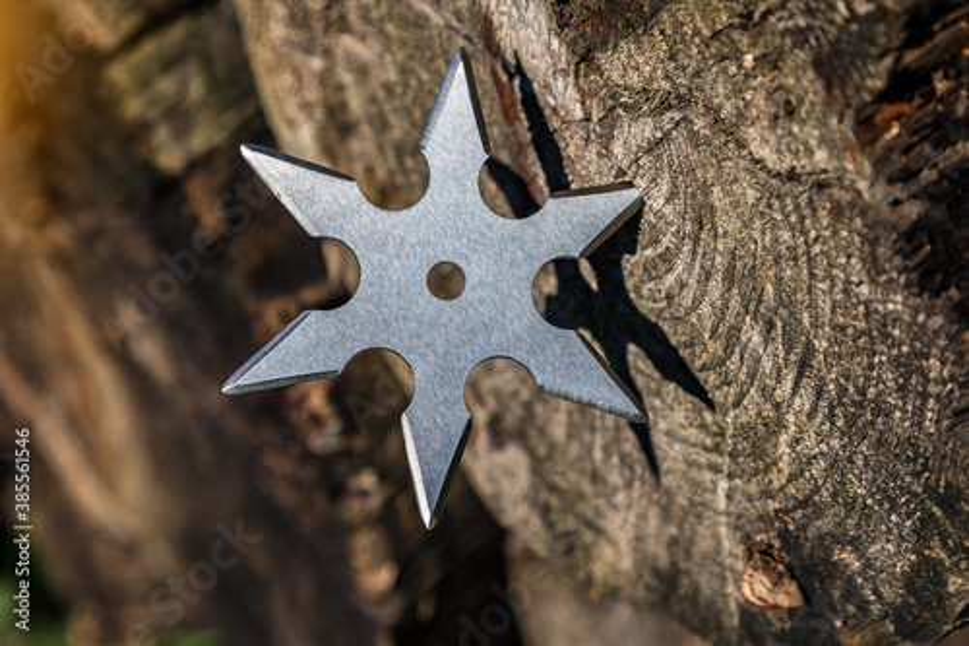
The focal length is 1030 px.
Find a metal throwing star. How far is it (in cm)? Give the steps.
Location: (429, 315)
Edges: (243, 148), (642, 419)
Apparent size = √((642 − 243)² + (419 − 148)²) = 482 px
Physical size ≈ 9.9 cm
Depth = focal length × physical size / apparent size = 1030 × 9.9 / 482 = 21.2 cm
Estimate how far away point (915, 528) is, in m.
0.198
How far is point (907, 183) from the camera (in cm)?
17.7
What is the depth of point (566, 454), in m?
0.281
